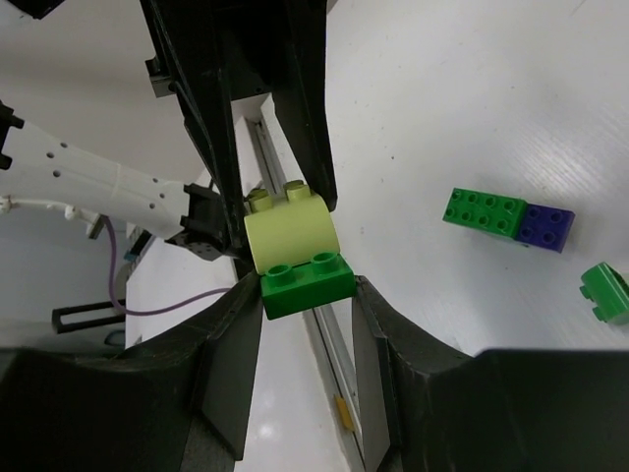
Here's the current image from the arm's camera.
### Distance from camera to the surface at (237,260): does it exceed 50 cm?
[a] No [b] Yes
b

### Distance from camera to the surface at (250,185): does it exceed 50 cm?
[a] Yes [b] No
a

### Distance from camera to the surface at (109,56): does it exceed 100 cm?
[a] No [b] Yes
a

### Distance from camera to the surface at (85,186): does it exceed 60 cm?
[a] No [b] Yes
a

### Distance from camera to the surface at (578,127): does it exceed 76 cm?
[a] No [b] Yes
a

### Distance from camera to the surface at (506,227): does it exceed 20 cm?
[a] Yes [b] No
a

